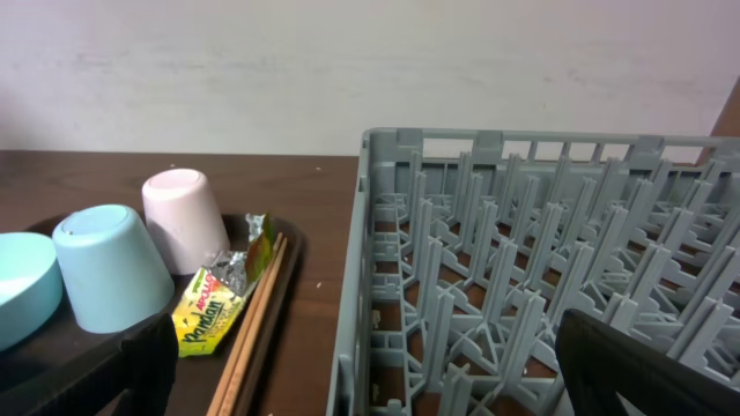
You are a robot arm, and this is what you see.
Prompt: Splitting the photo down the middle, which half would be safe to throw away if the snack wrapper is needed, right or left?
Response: Right

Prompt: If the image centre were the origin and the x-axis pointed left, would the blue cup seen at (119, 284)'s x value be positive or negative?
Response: Positive

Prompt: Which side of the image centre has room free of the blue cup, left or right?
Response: Right

